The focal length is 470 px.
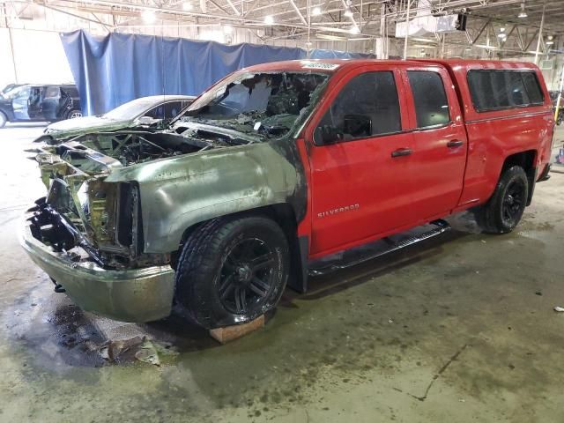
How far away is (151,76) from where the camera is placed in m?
11.4

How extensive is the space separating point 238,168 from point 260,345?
3.93 feet

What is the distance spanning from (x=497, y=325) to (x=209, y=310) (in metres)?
2.12

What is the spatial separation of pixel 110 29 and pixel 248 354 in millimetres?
19396

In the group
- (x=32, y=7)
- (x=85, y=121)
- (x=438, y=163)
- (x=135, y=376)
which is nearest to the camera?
(x=135, y=376)

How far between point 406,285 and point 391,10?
1156cm

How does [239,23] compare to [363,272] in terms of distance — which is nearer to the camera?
[363,272]

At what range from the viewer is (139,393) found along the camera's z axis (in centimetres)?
266

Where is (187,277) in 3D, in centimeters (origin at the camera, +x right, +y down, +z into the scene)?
(-59, 41, 295)

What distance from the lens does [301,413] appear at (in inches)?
99.3

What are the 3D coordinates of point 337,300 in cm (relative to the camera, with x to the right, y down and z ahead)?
(45, 72, 382)

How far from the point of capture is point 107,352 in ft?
10.00

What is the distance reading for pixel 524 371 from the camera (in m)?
2.92

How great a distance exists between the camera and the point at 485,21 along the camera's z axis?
52.5 ft

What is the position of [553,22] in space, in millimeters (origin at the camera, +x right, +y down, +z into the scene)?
(10170, -7071, 17578)

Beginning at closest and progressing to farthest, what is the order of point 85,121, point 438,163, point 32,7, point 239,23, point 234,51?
point 438,163 → point 85,121 → point 234,51 → point 239,23 → point 32,7

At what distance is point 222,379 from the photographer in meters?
2.80

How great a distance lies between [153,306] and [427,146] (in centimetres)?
257

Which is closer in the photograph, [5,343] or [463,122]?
[5,343]

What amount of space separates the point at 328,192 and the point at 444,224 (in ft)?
6.89

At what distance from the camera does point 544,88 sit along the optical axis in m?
5.33

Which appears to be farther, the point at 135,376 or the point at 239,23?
the point at 239,23

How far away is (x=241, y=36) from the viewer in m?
23.6
